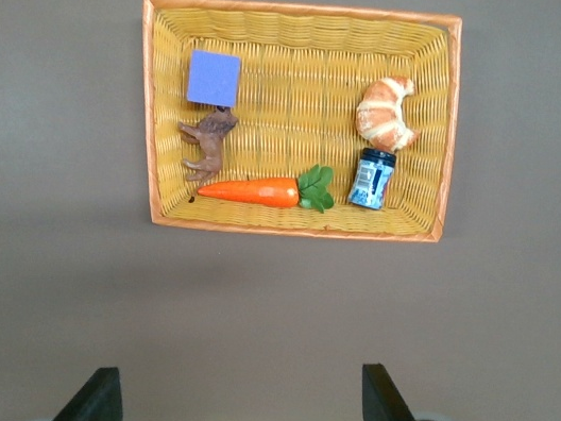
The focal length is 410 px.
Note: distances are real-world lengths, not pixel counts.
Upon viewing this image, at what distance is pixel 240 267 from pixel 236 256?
0.68 inches

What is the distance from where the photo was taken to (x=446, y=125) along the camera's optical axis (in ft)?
1.77

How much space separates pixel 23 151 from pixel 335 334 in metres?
0.53

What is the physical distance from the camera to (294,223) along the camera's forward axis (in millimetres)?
569

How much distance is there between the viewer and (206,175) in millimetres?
578

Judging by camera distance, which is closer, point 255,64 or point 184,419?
point 255,64

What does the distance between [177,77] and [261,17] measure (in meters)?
0.14

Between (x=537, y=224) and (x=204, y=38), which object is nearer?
(x=204, y=38)

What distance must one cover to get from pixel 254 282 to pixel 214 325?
93mm

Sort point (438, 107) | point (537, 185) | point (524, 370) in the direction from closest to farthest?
point (438, 107), point (537, 185), point (524, 370)

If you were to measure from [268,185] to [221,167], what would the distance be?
0.229 ft

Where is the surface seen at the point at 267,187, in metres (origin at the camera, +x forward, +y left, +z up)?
(0.578, 0.019, 0.032)

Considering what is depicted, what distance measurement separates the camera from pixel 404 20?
0.51m

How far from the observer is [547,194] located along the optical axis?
23.98 inches

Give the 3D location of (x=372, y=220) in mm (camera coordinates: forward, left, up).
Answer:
(583, -129, -15)

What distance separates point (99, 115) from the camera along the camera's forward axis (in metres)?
0.57

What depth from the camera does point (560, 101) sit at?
589 mm

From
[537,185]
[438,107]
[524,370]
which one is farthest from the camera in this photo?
[524,370]

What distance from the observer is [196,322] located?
0.62 meters

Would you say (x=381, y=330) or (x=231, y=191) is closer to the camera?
(x=231, y=191)

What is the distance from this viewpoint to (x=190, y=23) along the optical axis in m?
0.53

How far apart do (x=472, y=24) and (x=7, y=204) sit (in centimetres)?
70.5

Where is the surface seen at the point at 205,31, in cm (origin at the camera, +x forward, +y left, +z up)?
(54.1, 9.8, 23.4)
